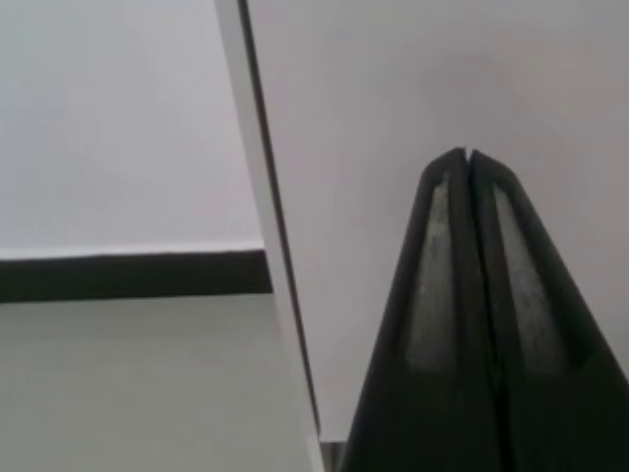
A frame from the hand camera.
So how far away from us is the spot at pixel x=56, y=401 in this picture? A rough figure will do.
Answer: 790 millimeters
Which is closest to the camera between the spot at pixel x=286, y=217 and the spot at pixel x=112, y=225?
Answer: The spot at pixel x=286, y=217
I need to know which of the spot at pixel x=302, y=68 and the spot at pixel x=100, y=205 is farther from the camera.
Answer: The spot at pixel x=100, y=205
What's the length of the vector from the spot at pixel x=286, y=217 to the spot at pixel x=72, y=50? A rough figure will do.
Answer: 388 millimeters
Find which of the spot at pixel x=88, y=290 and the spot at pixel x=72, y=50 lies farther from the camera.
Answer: The spot at pixel x=88, y=290
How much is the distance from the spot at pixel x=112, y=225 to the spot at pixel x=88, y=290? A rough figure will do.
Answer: 112 millimeters
